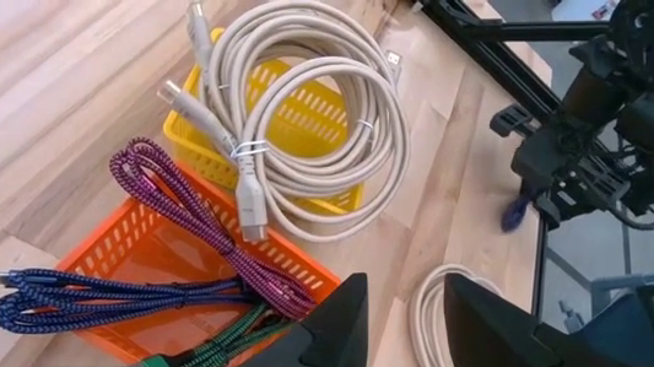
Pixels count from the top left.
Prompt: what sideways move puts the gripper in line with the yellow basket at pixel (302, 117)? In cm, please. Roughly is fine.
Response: left: 8

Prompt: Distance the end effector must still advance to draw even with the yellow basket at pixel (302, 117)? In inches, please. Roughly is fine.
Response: 11

